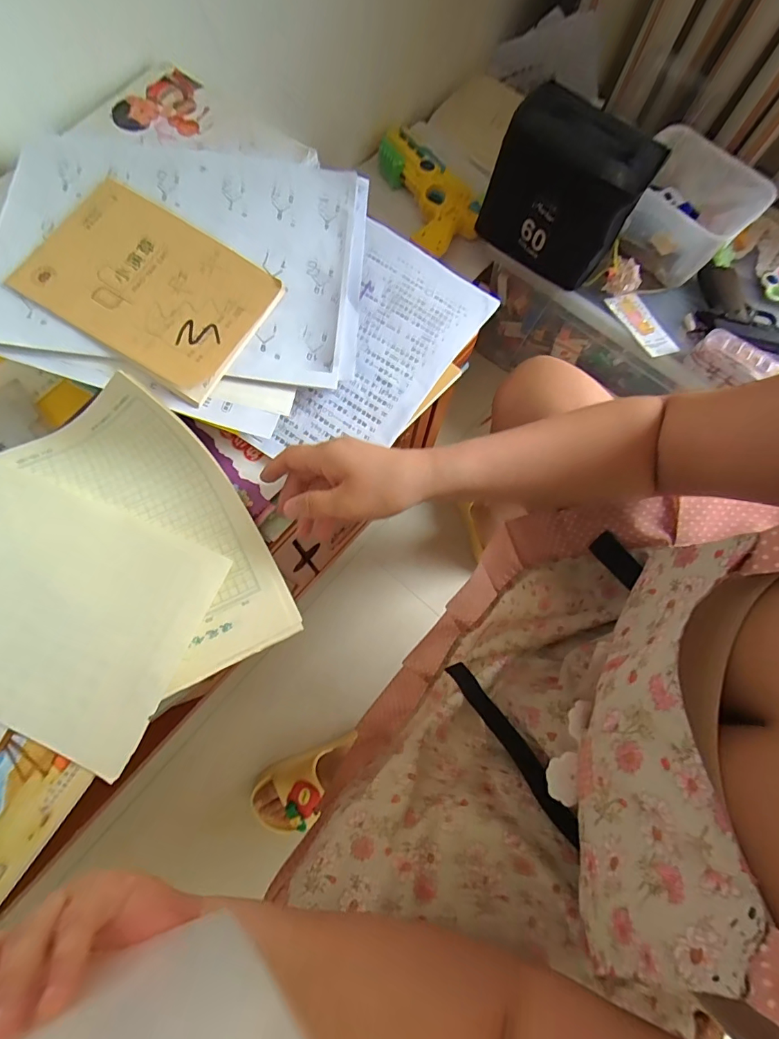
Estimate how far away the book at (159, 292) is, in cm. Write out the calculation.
Edges: (51, 231), (242, 350)
True span ≈ 18.9 cm
Span in pixels = √((242 − 51)² + (350 − 231)²) = 225 px
Focal length ≈ 450 px
Distance = focal length × true span / span in pixels = 450 × 18.9 / 225 = 37.8 cm
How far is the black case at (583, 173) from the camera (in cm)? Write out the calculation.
Edges: (604, 110), (513, 260)
True span ≈ 24.7 cm
Span in pixels = √((604 − 513)² + (260 − 110)²) = 175 px
Distance = focal length × true span / span in pixels = 450 × 24.7 / 175 = 63.5 cm
